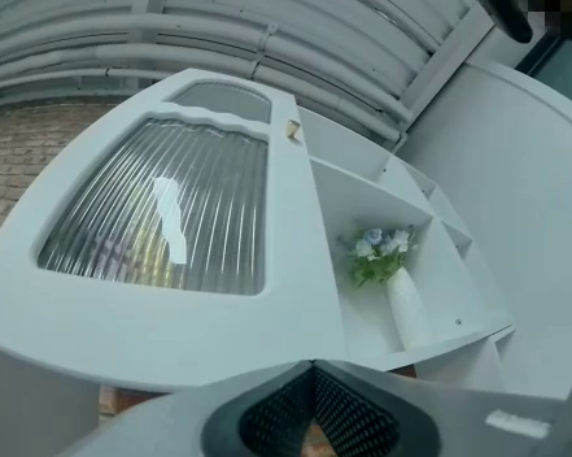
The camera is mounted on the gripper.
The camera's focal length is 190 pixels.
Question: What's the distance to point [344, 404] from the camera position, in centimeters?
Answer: 6 cm

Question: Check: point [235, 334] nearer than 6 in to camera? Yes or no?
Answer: Yes

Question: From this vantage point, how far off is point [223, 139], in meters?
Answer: 0.27 m

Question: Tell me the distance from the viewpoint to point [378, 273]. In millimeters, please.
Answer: 420 mm

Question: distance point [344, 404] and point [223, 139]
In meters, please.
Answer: 0.31 m

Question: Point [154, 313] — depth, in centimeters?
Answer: 11 cm

